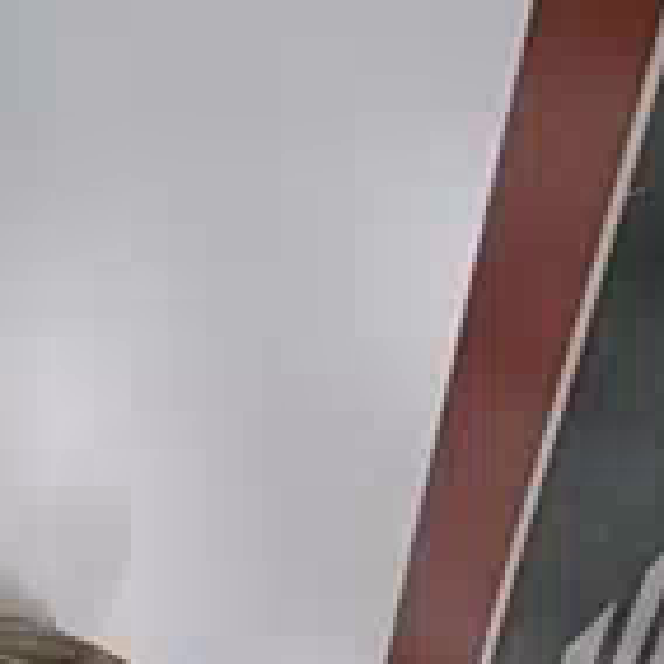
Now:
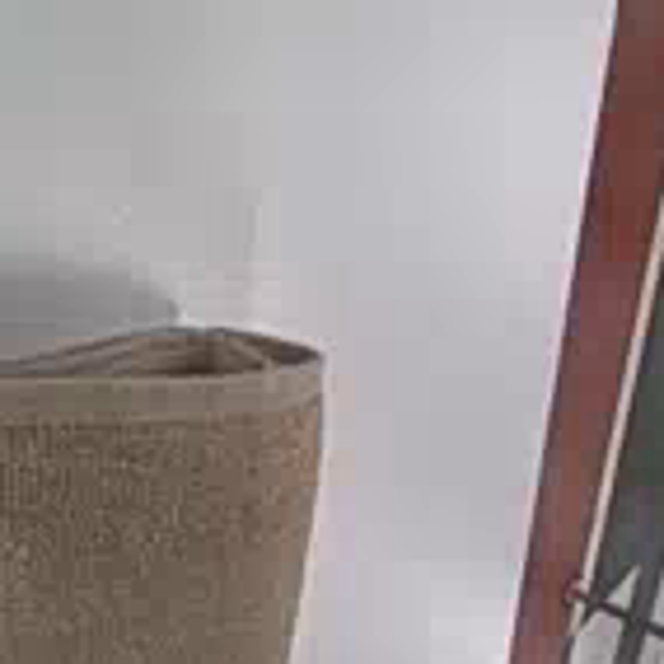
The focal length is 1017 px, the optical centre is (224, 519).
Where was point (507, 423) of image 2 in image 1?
[359, 593]
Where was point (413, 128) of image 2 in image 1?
[281, 364]
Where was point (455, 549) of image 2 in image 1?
out of view
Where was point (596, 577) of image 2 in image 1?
out of view
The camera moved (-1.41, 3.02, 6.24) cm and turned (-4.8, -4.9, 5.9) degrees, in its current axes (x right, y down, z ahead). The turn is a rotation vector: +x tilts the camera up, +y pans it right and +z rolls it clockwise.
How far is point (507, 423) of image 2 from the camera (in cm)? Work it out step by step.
Same point in image 1: (359, 593)
Lens distortion: small
With the camera's turn undone = (359, 593) rotated by (4.8, 4.9, -5.9) degrees = (451, 489)
Parallax in y = 489 - 423 = 66 px
Pixels from centre = 489 - 519 = -30 px
Depth = (focal length × move down - pixels from centre × move ahead) / parallax = (1017 × 3.02 - (-30) × 6.24) / 66 = (3071.34 - (-187.2)) / 66 = 3258.54 / 66 = 49.4 cm
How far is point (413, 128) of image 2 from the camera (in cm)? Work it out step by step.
Same point in image 1: (281, 364)
Lens distortion: small
With the camera's turn undone = (281, 364) rotated by (4.8, 4.9, -5.9) degrees = (349, 264)
Parallax in y = 264 - 128 = 136 px
Pixels from centre = 264 - 519 = -255 px
Depth = (focal length × move down - pixels from centre × move ahead) / parallax = (1017 × 3.02 - (-255) × 6.24) / 136 = (3071.34 - (-1591.2)) / 136 = 4662.54 / 136 = 34.3 cm
